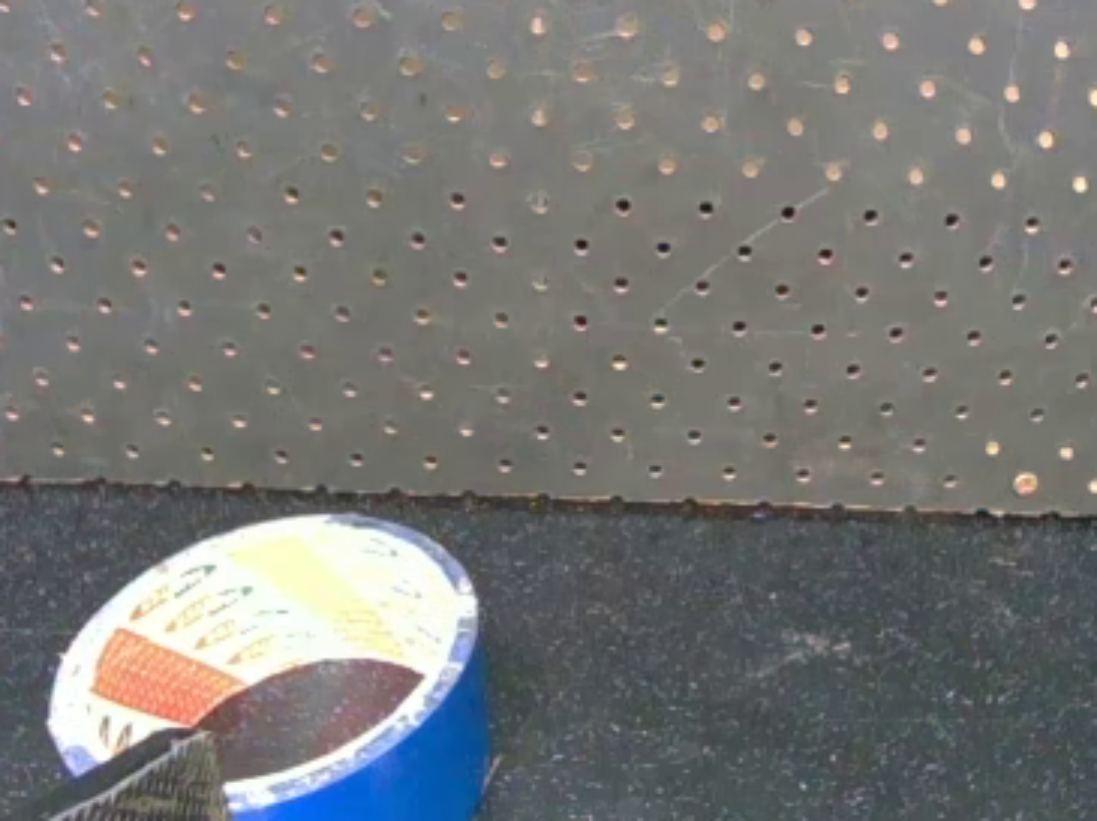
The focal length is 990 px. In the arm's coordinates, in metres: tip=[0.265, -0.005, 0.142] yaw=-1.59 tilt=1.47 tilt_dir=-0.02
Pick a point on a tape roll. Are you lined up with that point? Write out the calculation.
Tape roll: at (284, 642)
Spot straight below the gripper: below the image
Offset right in the image ≈ -0.105 m
Offset up in the image ≈ 0.125 m
Image right, in the arm's axes = (cos(yaw), sin(yaw)) = (cos(-1.59), sin(-1.59)) = (-0.019, -1.000)
Image up, in the arm's axes = (-sin(yaw), cos(yaw)) = (1.000, -0.019)
Move = offset right · image right + offset up · image up = -0.105 · (-0.019, -1.000) + 0.125 · (1.000, -0.019) = (0.127, 0.103) m
Target = tip + move = (0.265, -0.005) + (0.127, 0.103) = (0.392, 0.098) m
Distance to move = √(0.127² + 0.103²) = 0.164 m
Lined up (within 0.02 m)? 0.164 ≥ 0.02, so no
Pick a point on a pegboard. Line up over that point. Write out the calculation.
Pegboard: at (1026, 202)
Spot straight below the gripper: below the image
Offset right in the image ≈ 0.104 m
Offset up in the image ≈ 0.228 m
Image right, in the arm's axes = (cos(yaw), sin(yaw)) = (cos(-1.59), sin(-1.59)) = (-0.019, -1.000)
Image up, in the arm's axes = (-sin(yaw), cos(yaw)) = (1.000, -0.019)
Move = offset right · image right + offset up · image up = 0.104 · (-0.019, -1.000) + 0.228 · (1.000, -0.019) = (0.226, -0.108) m
Target = tip + move = (0.265, -0.005) + (0.226, -0.108) = (0.491, -0.113) m
Distance to move = √(0.226² + (-0.108)²) = 0.250 m
Lined up to begin with (within 0.02 m)? 0.250 ≥ 0.02, so no
